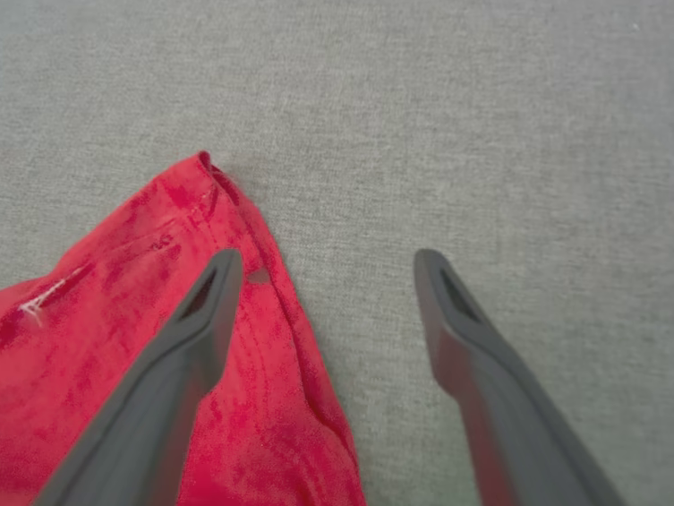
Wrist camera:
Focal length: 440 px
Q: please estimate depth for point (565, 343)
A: 14.0 centimeters
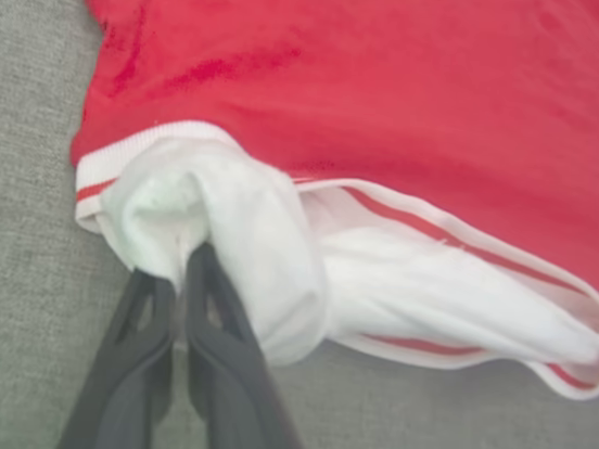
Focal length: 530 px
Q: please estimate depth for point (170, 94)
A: 14.4 centimeters
